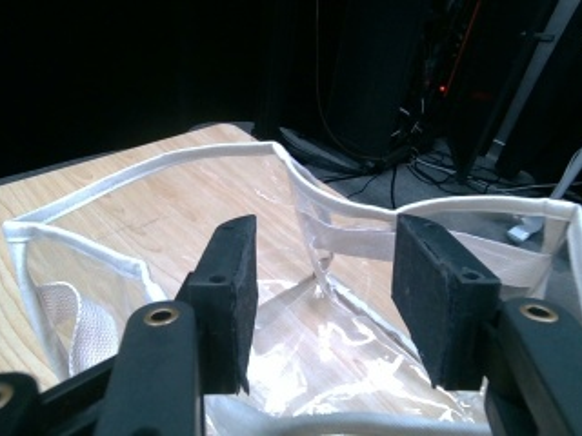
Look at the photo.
Prompt: Say which is more distant from the camera: pixel [308, 155] or pixel [382, 356].
Response: pixel [308, 155]

Prompt: distance from camera to pixel [551, 64]?
Response: about 1.69 meters

Prompt: Need the farther of pixel [446, 329] and pixel [533, 287] from the camera.
Response: pixel [533, 287]

